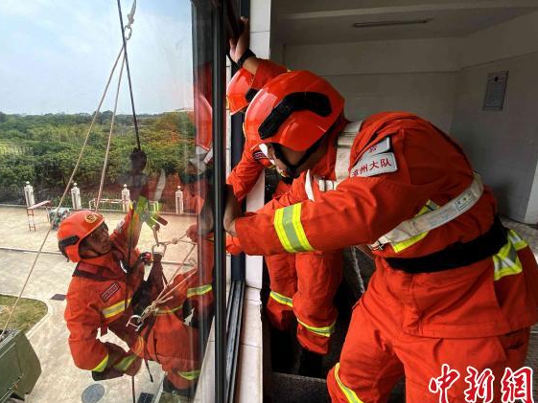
the red helmet at pixel <293, 111> width estimate:
0.243 m.
